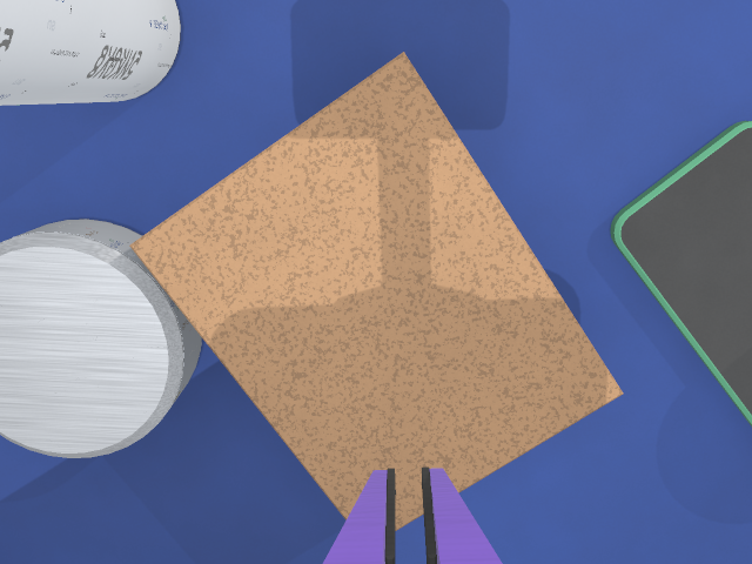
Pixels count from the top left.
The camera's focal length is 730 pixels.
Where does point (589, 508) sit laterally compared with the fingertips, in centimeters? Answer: right by 8.0 centimeters
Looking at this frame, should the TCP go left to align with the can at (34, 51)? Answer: yes
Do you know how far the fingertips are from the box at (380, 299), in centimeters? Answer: 7.7 centimeters
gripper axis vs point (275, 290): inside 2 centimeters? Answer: no
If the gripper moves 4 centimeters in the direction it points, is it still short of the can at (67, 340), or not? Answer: yes
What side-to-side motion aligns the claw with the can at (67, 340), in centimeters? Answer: left by 11.8 centimeters
